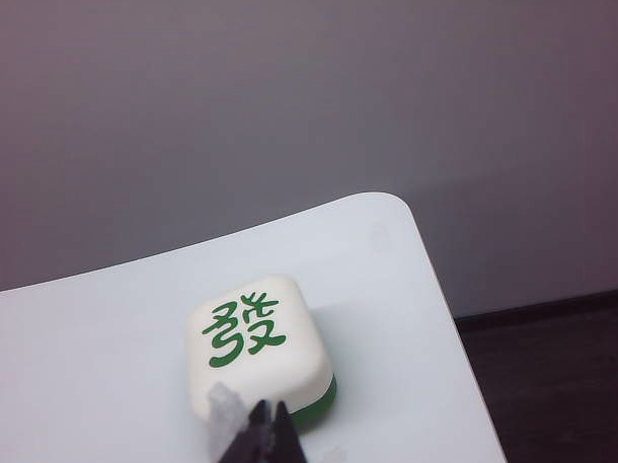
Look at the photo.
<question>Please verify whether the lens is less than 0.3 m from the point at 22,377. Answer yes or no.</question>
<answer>No</answer>
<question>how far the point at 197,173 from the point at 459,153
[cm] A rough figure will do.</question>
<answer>Approximately 47 cm.</answer>
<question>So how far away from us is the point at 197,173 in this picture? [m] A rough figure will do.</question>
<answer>The camera is 0.83 m from the point at 197,173.</answer>
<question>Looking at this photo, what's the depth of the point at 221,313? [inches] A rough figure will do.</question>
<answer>It's roughly 13 in from the lens.</answer>
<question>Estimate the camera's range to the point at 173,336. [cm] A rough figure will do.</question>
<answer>41 cm from the camera.</answer>
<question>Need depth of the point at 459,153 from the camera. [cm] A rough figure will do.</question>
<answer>83 cm, roughly.</answer>
